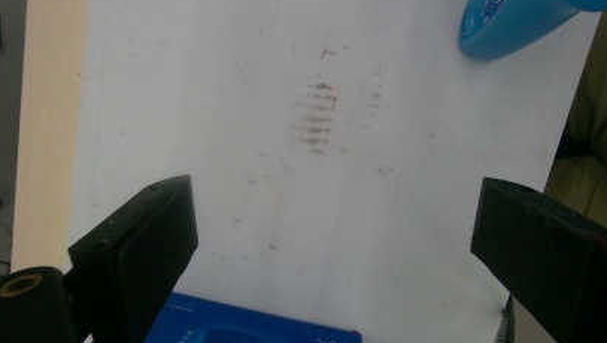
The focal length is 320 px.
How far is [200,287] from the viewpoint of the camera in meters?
0.375

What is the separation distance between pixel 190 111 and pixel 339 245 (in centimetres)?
21.6

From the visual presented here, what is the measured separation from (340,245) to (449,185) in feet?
0.423

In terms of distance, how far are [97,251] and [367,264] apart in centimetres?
32.3

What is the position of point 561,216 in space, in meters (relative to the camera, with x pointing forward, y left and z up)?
(0.065, -0.052, -0.009)

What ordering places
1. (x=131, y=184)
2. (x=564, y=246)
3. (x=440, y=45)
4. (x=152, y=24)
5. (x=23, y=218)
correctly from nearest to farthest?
(x=564, y=246) < (x=440, y=45) < (x=152, y=24) < (x=131, y=184) < (x=23, y=218)

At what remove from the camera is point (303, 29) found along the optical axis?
323 millimetres

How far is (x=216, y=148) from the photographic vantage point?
34.8 centimetres

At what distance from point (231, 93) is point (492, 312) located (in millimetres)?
365

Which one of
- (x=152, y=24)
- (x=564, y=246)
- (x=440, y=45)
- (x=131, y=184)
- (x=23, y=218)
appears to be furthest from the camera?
(x=23, y=218)

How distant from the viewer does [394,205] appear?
340 mm

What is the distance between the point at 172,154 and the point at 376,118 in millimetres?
222

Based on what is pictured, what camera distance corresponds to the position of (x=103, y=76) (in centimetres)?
34.8

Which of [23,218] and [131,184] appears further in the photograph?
[23,218]

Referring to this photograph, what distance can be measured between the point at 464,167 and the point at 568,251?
29.1 cm

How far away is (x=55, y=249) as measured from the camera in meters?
0.404

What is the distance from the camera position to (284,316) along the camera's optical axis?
1.214 ft

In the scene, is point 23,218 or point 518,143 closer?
point 518,143

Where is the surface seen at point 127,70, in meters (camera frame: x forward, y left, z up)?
(0.344, 0.189, 0.109)

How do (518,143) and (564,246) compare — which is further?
(518,143)

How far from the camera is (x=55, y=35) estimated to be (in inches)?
14.28

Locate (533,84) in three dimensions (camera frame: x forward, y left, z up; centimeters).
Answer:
(31.2, -22.3, 8.5)

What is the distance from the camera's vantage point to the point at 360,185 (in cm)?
34.0
